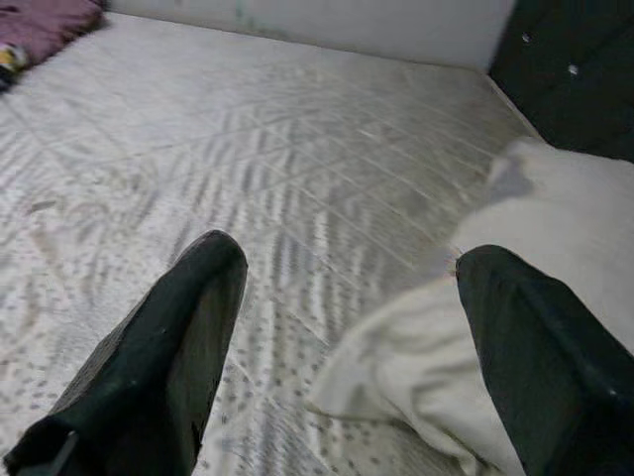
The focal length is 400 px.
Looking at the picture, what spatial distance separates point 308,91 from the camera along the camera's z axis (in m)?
1.015

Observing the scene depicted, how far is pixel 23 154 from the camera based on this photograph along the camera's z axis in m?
0.663

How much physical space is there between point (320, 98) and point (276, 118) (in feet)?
0.550

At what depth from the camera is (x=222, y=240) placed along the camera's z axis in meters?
0.099

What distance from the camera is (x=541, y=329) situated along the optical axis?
0.230 ft

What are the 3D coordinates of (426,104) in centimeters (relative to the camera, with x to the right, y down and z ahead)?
(28.9, -34.3, 106.8)

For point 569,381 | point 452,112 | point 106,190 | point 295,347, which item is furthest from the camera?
point 452,112

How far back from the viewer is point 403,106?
103.6 centimetres

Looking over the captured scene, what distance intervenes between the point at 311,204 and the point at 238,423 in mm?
370

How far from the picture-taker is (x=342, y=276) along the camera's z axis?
0.562 metres

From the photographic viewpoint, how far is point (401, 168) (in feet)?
2.653

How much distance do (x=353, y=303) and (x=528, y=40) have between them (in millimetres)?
1011

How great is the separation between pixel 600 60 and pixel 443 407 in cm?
87.4

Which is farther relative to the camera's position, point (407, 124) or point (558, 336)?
point (407, 124)

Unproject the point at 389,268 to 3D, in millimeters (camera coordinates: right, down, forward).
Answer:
(106, 50, 591)

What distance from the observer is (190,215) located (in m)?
0.607

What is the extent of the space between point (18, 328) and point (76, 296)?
62mm

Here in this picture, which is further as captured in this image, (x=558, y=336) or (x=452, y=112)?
(x=452, y=112)

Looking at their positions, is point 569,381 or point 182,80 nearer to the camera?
point 569,381

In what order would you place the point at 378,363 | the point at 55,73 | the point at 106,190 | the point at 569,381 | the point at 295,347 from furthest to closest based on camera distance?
the point at 55,73 > the point at 106,190 > the point at 295,347 > the point at 378,363 > the point at 569,381

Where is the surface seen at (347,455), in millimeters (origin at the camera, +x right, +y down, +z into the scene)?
(29, 213, 387)

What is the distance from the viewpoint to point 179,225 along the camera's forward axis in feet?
1.927

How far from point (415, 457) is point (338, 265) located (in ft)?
0.852
